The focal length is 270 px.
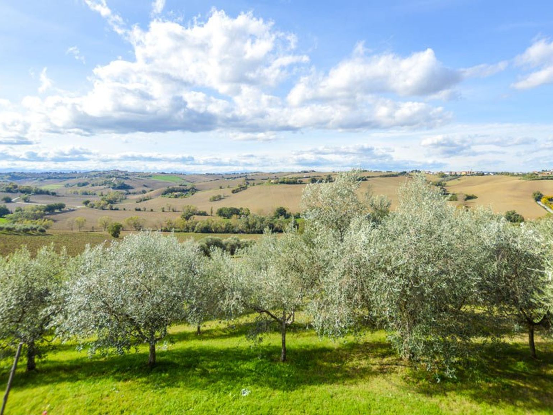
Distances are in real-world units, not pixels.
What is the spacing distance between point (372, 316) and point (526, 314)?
40.4 ft

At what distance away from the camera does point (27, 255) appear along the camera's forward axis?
28651 mm

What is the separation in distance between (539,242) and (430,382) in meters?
13.4

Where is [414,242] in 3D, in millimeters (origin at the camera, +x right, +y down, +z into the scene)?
(9884, 2510, 18318)

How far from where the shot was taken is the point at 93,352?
72.1ft

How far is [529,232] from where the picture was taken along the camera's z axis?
2051 centimetres

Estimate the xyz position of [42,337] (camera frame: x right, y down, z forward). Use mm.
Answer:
(-21783, 12262, 26556)

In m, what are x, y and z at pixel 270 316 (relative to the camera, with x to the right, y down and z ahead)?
(-0.41, 10.41, 25.55)

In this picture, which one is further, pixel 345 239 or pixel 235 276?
pixel 235 276

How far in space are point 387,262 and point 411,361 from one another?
11.3 meters

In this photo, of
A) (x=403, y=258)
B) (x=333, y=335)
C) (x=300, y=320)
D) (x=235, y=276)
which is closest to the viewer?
(x=403, y=258)

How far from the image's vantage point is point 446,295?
707 inches

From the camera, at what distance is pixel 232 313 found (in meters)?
24.2

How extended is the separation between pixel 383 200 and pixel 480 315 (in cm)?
1745

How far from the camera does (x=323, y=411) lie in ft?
60.6

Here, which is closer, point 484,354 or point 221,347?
point 484,354

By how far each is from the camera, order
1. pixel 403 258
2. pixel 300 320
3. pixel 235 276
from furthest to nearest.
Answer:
1. pixel 300 320
2. pixel 235 276
3. pixel 403 258

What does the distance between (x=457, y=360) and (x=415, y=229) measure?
1144cm

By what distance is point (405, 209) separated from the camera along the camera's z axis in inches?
1214

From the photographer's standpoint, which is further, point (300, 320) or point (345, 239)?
point (300, 320)

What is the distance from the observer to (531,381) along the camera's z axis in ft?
61.3

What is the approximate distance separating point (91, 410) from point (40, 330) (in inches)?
387

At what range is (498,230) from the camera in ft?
69.8
